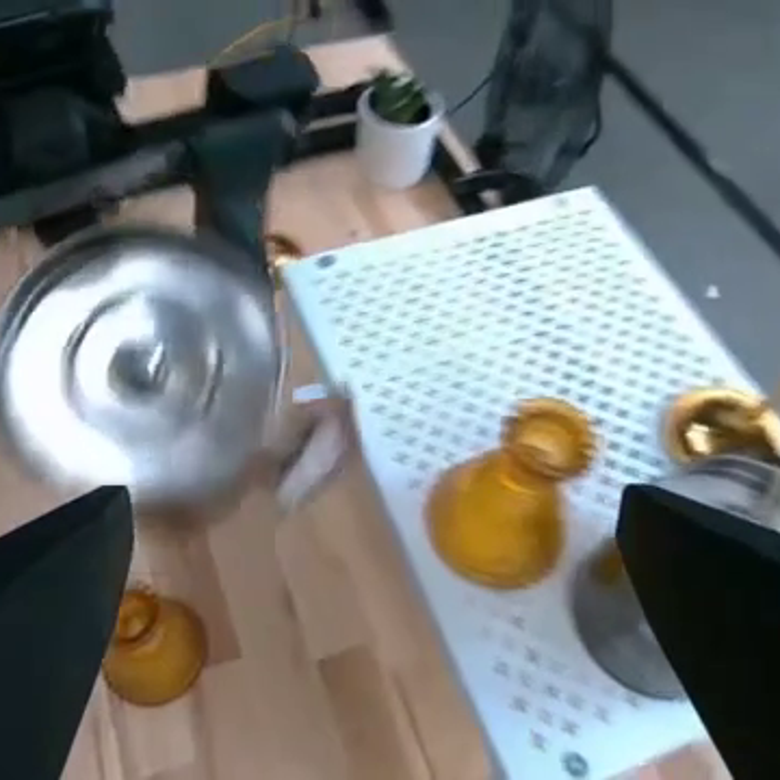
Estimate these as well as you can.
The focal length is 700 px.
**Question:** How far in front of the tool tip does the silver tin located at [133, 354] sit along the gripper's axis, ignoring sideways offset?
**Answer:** roughly 7.6 centimetres

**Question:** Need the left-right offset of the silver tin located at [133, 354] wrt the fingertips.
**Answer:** left 5.9 centimetres

